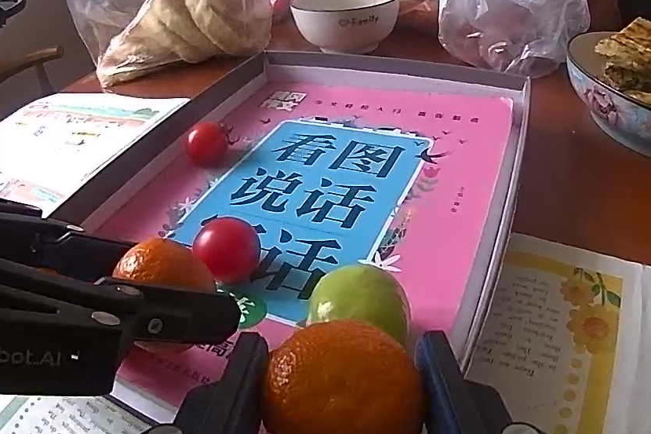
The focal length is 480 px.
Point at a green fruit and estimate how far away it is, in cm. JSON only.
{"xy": [365, 293], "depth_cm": 16.4}
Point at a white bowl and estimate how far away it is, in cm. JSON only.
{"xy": [343, 20], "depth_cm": 42.8}
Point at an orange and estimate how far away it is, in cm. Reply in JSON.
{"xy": [343, 392], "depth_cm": 9.4}
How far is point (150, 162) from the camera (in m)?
0.30
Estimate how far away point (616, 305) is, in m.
0.21
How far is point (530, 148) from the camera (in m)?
0.32
